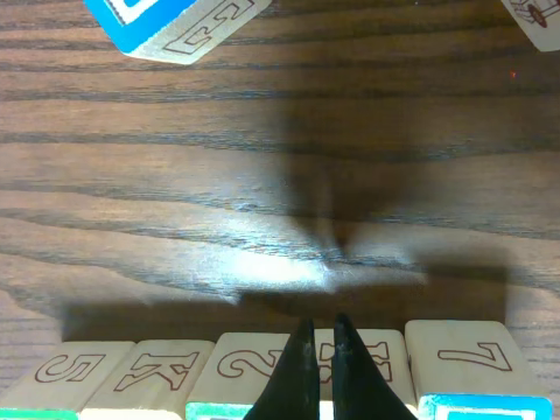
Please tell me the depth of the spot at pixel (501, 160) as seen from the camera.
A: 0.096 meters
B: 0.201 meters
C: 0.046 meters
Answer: A
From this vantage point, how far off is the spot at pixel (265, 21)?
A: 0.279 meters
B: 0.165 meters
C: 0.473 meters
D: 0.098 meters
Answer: D
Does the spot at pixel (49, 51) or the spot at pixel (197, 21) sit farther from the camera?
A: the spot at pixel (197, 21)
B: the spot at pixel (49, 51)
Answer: B
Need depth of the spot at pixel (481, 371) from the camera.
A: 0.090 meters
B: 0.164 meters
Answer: A
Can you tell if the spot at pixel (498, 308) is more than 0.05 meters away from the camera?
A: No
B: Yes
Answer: B
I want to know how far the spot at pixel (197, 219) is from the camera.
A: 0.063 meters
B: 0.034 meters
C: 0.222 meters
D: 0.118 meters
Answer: D
